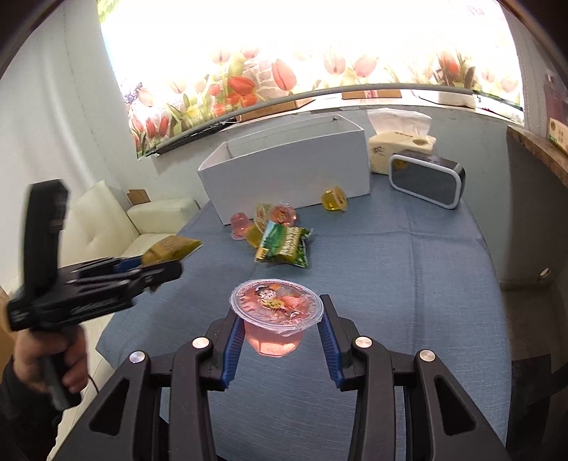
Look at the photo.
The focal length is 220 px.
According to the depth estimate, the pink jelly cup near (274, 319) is 9.8 cm from the camera.
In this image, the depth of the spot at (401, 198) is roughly 32.8 cm.
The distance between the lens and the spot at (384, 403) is 4.5 cm.
